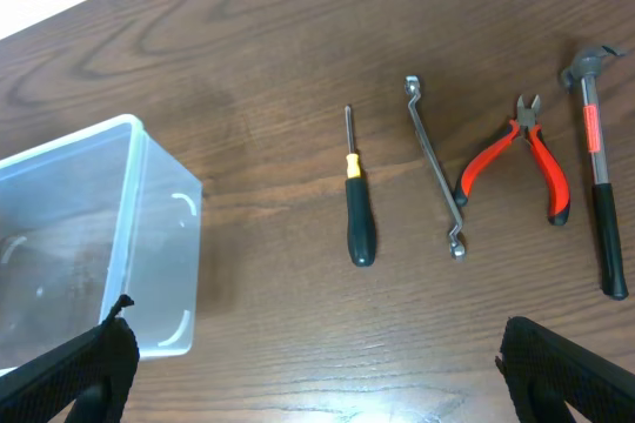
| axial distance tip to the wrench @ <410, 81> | 28.1 cm |
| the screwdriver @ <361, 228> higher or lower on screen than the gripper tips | Higher |
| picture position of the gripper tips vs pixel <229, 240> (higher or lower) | Lower |
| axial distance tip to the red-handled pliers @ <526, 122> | 23.4 cm |
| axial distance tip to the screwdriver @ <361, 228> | 21.2 cm |
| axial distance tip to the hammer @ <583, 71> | 22.4 cm |
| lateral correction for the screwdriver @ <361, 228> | Right |
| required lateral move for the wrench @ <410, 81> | Right |
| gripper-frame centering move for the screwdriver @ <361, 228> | Right 3.7 cm, down 7.6 cm |
